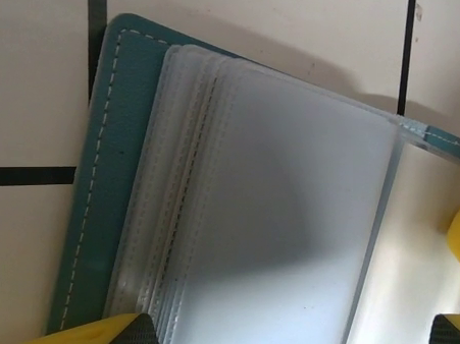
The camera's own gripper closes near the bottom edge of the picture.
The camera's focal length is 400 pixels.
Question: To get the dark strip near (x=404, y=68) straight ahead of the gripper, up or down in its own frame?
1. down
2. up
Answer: 2.

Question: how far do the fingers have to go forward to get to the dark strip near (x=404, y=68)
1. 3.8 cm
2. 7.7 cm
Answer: 2.

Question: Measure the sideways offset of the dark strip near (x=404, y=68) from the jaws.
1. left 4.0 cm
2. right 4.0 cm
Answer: 2.

